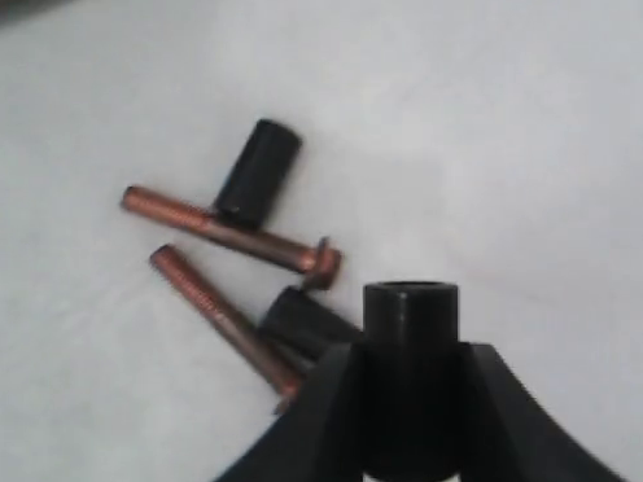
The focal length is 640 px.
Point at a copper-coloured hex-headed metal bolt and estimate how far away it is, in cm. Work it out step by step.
Location: (316, 262)
Edge pixels: (128, 210), (338, 269)
Size in the image = √((338 - 128)² + (269 - 210)²) = 218 px
Actual size ≈ 8.4 cm
Distance = focal length × actual size / size in the image = 640 × 8.4 / 218 = 24.7 cm
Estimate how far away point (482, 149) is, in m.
0.31
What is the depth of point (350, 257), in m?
0.28
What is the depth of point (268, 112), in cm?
27.7
